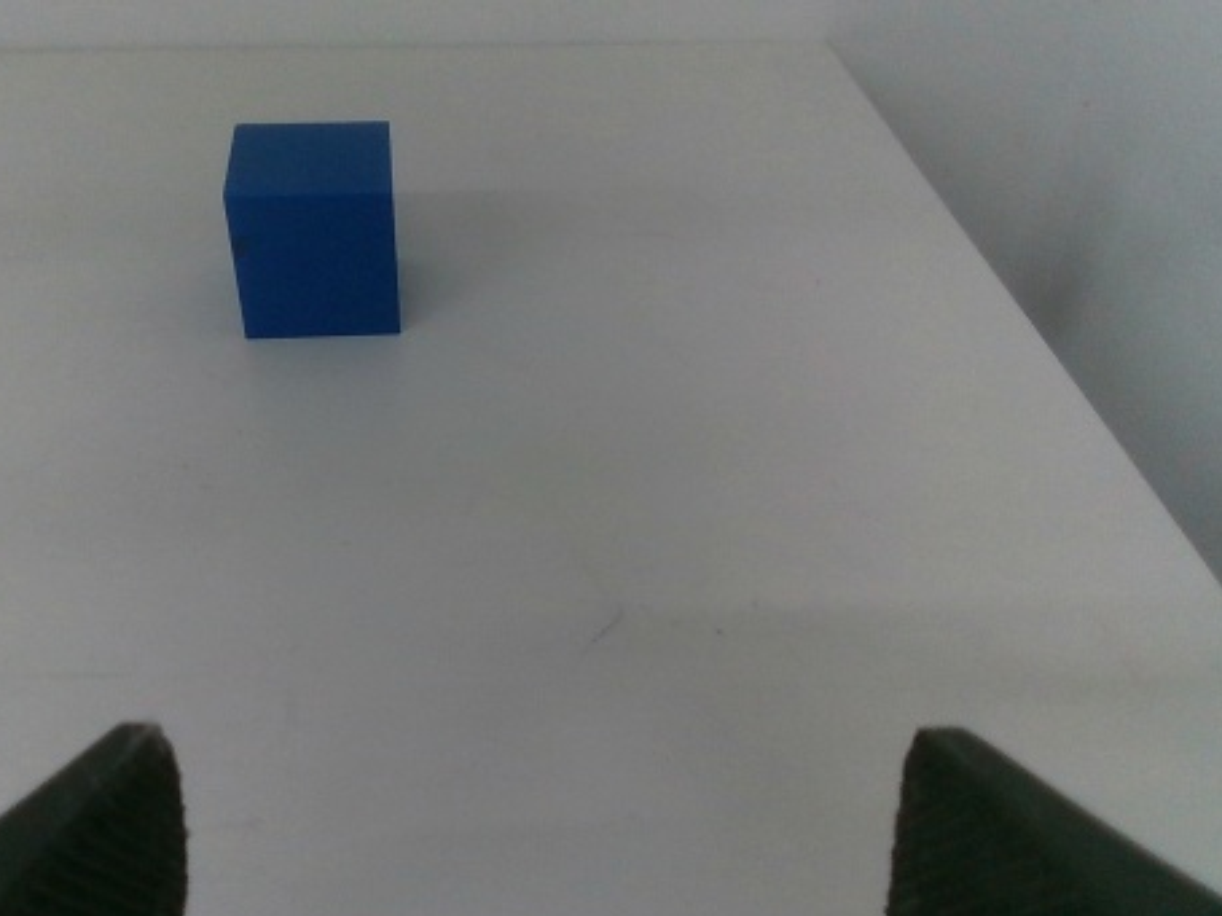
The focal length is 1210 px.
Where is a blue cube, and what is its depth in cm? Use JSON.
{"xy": [310, 170], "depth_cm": 37.8}
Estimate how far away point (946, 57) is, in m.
0.603
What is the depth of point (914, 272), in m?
0.426
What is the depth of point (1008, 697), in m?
0.275
